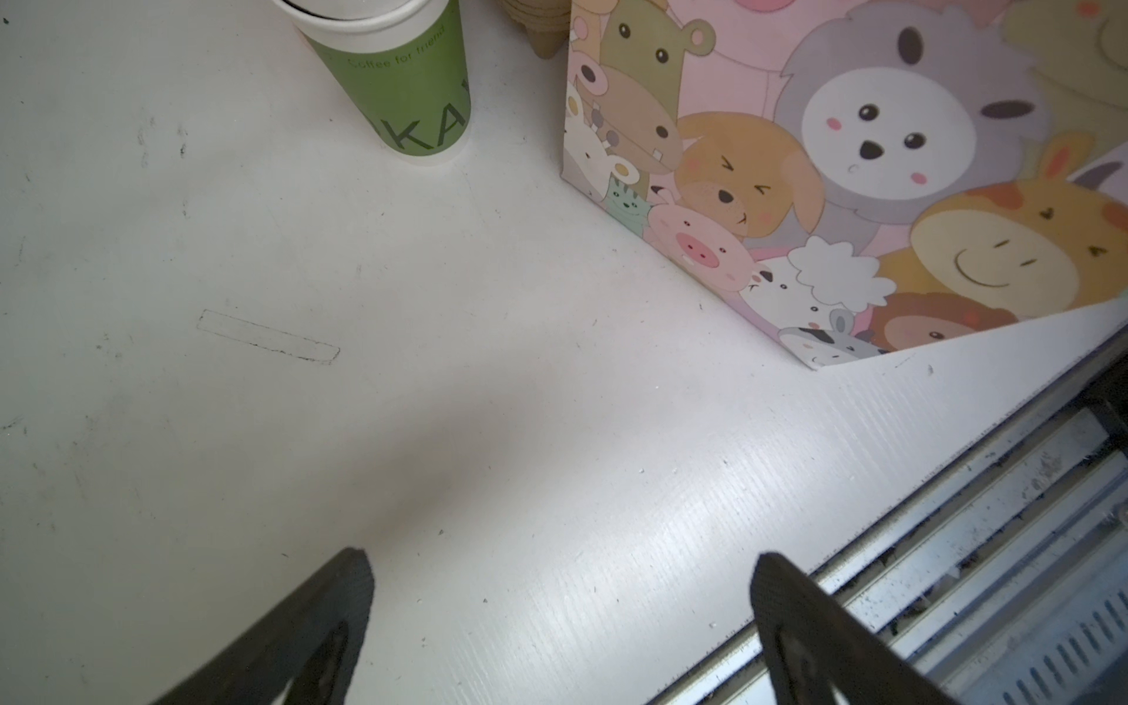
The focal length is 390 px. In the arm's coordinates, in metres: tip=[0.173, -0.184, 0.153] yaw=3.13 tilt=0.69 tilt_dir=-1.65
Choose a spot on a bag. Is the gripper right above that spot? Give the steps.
Bag: pixel (855, 153)
Spot straight below the gripper: (545, 500)
Gap right in the image ≈ 0.104 m
Gap up in the image ≈ 0.121 m
Image right, in the arm's axes = (cos(yaw), sin(yaw)) = (cos(3.13), sin(3.13)) = (-1.000, 0.012)
Image up, in the arm's axes = (-sin(yaw), cos(yaw)) = (-0.012, -1.000)
Move = gap right * image right + gap up * image up = 0.104 * (-1.000, 0.012) + 0.121 * (-0.012, -1.000) = (-0.105, -0.120) m
Goal = tip + move = (0.173, -0.184) + (-0.105, -0.120) = (0.068, -0.304) m
Distance to move = sqrt((-0.105)^2 + (-0.120)^2) = 0.159 m
Lined up (within 0.02 m)? 0.159 >= 0.02, so no
